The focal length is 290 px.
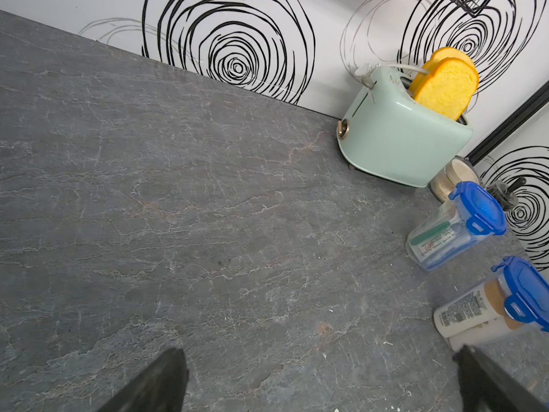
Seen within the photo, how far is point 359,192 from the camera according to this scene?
0.542 meters

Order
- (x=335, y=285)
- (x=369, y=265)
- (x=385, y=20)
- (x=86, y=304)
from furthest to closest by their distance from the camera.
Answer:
1. (x=385, y=20)
2. (x=369, y=265)
3. (x=335, y=285)
4. (x=86, y=304)

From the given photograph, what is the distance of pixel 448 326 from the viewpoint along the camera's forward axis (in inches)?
16.06

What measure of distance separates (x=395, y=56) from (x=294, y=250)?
469mm

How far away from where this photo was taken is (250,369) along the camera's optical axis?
31.9 cm

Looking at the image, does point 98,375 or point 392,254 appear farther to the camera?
point 392,254

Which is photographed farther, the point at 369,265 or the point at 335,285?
the point at 369,265

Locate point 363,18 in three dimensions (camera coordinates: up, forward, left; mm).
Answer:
(341, 532, -174)

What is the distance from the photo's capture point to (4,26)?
0.455 metres

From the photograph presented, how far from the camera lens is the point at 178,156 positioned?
43.7 centimetres

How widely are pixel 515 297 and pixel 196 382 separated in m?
0.365

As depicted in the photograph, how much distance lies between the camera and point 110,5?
50.0cm

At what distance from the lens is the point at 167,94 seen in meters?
0.496

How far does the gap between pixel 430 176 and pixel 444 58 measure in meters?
0.216

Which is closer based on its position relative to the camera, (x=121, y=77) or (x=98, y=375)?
(x=98, y=375)

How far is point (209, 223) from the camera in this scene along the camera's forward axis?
39.6 cm

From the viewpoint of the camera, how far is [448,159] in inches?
21.13

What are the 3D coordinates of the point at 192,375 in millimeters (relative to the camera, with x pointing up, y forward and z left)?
(-150, 299, 74)

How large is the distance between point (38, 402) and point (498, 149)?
106.2 centimetres

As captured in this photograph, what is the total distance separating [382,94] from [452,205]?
206mm

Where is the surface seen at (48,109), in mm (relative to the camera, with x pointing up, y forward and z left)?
(114, 407, 275)

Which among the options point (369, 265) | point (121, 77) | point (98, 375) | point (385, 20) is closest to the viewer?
point (98, 375)

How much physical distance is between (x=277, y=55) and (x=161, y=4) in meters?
0.208
